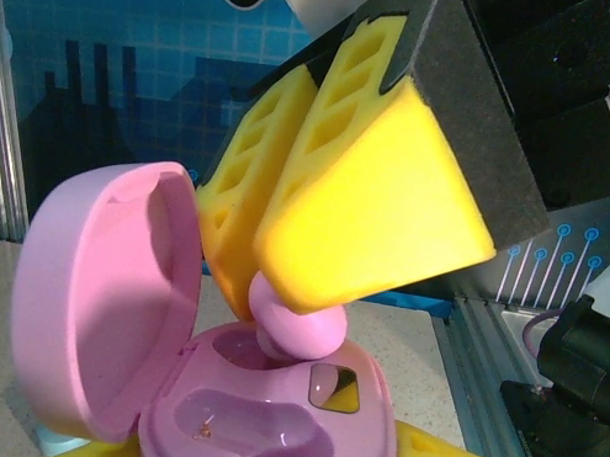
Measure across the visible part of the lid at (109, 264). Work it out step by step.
Real size ≈ 3.7 cm
Edge pixels: (85, 438), (124, 166)
Size in pixels = √((124 − 85)² + (438 − 166)²) = 275 px
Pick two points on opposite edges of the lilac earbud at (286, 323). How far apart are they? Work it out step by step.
Real size ≈ 1.8 cm
Edge pixels: (252, 309), (340, 345)
Size in pixels = √((340 − 252)² + (345 − 309)²) = 95 px
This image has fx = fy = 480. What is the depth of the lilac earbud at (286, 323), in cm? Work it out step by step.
Depth = focal length × real size / size in pixels = 480 × 1.8 / 95 = 9.1 cm
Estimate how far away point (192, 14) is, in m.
0.633
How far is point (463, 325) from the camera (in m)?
0.651
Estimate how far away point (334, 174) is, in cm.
7.6
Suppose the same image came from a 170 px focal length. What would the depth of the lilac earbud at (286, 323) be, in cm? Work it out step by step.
Depth = focal length × real size / size in pixels = 170 × 1.8 / 95 = 3.2 cm
